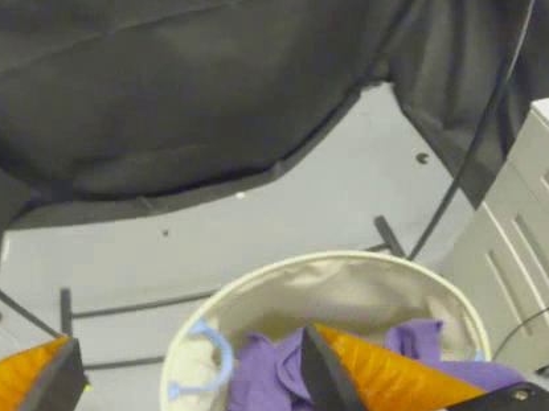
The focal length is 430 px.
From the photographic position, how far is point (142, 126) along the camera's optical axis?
0.98 meters

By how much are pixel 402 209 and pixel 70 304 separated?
87.5cm

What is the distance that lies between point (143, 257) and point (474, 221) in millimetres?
743

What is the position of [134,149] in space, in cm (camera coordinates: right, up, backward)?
(-35.7, 15.7, -102.4)

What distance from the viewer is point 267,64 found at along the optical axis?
1010 mm

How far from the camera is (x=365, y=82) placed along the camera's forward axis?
1.38m

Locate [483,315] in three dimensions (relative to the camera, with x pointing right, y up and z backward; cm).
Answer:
(42.7, -26.3, -75.2)

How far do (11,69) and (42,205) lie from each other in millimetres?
464

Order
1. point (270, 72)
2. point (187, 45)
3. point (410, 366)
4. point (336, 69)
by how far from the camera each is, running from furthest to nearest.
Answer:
point (336, 69), point (270, 72), point (187, 45), point (410, 366)

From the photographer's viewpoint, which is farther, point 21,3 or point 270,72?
point 270,72

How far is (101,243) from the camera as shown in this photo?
0.99m

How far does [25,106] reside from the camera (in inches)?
32.91

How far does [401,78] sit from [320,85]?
0.41 metres

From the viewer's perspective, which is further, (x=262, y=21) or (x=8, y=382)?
(x=262, y=21)

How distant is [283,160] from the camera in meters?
1.22

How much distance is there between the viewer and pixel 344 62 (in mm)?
1177

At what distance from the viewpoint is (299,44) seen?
1015 mm

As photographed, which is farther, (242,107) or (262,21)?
(242,107)

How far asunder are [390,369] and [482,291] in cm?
75.0

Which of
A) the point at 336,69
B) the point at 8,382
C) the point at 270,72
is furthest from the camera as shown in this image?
the point at 336,69

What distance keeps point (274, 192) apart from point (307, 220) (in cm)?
13.4

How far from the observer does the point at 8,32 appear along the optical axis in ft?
2.31

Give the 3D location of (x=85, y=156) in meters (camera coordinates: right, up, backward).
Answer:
(-0.480, 0.133, -0.991)
